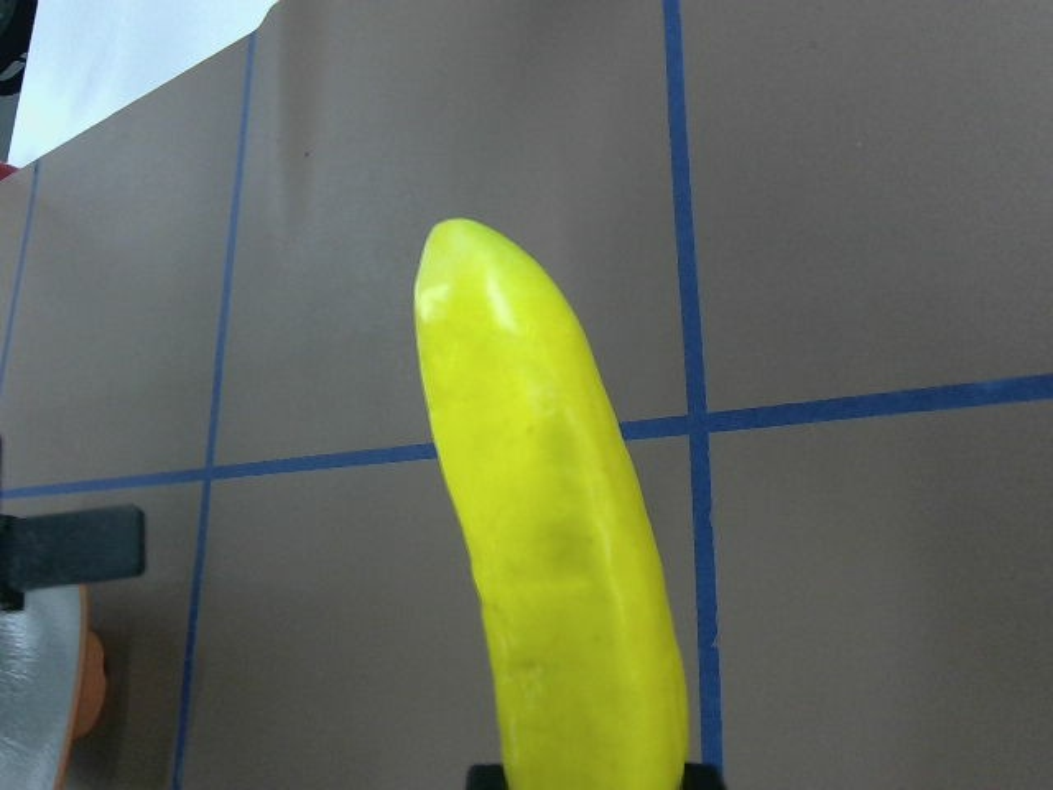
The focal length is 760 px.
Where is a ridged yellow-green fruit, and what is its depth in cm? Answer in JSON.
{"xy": [586, 665], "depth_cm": 13.6}
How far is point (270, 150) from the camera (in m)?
0.661
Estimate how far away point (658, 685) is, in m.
0.137
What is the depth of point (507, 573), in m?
0.145
